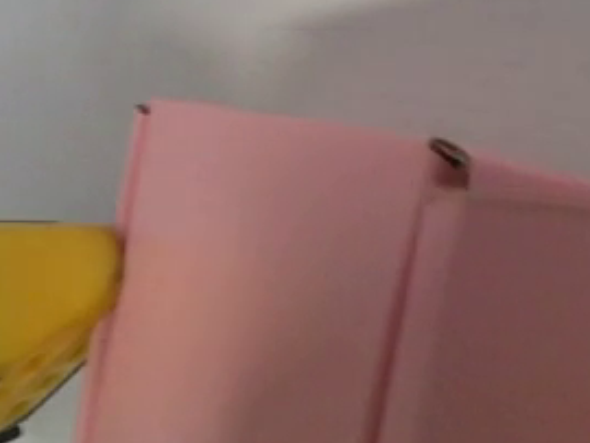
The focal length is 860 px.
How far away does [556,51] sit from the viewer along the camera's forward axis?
0.150m

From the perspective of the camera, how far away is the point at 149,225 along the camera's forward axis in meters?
0.188

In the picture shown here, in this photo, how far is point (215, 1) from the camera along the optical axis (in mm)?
261

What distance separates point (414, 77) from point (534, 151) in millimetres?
40

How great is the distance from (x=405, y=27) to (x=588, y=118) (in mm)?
57

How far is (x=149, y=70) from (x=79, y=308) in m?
0.117

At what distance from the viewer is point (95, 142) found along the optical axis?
0.325m

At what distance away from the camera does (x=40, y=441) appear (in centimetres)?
33.5

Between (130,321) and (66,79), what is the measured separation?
0.195 m

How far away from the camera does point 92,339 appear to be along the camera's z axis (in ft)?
0.689

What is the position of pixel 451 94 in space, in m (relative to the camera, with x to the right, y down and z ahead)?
(0.032, -0.026, 0.171)

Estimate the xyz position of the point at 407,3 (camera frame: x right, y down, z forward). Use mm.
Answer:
(25, -48, 186)

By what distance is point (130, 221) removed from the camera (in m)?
0.205

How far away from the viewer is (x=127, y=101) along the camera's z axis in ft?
1.000

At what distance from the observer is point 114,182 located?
30.6cm

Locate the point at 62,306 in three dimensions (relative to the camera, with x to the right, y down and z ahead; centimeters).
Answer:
(-5.0, 1.9, 19.8)
